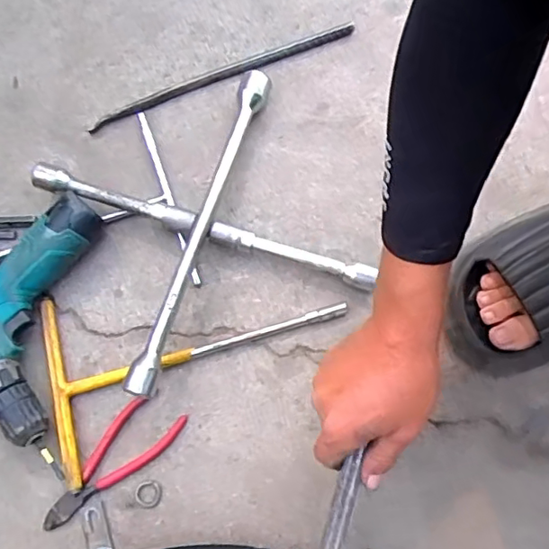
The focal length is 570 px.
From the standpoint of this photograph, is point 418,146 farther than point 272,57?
No

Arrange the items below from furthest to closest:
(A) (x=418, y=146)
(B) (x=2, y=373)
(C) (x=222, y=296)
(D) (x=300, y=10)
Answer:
1. (D) (x=300, y=10)
2. (C) (x=222, y=296)
3. (B) (x=2, y=373)
4. (A) (x=418, y=146)

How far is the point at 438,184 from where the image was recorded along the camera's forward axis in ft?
1.168

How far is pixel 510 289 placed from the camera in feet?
1.718

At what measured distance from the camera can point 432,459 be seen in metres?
0.524

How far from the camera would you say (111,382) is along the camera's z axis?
0.532 metres

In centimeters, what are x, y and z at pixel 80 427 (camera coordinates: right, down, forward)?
(-18.0, 14.2, 53.2)

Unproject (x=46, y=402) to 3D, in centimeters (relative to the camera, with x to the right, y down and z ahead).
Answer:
(-21.3, 12.0, 53.5)

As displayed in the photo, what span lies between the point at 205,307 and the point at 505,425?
300 mm

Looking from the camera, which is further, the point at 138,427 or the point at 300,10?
the point at 300,10

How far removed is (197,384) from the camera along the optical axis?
540 mm

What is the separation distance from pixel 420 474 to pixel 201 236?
0.298m

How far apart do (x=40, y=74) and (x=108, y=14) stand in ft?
0.328

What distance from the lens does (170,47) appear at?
62.2 centimetres

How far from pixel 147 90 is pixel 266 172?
0.502ft

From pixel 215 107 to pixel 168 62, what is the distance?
0.074 metres

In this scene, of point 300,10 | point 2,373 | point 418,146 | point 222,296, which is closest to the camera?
point 418,146

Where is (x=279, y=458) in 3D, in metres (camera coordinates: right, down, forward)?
(0.005, 0.169, 0.525)

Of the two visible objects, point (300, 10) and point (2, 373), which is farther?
point (300, 10)

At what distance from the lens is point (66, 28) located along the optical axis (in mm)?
625

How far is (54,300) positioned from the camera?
55.2cm

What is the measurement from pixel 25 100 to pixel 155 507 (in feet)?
1.420

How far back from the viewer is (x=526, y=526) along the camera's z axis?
19.64 inches
